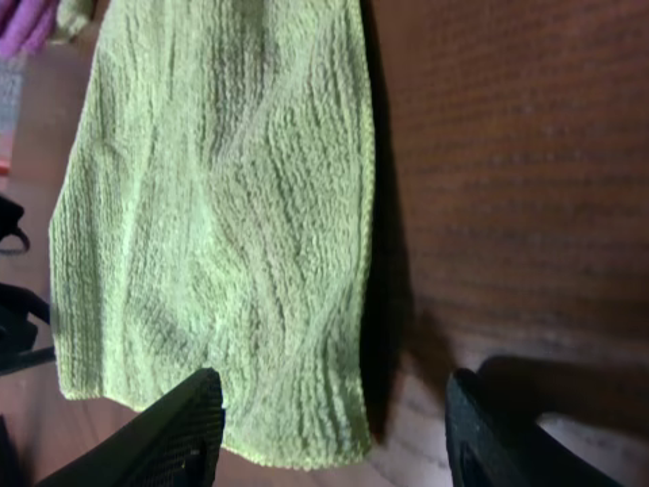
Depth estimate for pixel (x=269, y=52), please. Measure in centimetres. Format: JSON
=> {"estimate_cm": 16.1}
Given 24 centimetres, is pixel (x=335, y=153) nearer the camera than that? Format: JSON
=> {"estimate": true}
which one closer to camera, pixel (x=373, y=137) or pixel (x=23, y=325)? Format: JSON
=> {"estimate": "pixel (x=373, y=137)"}
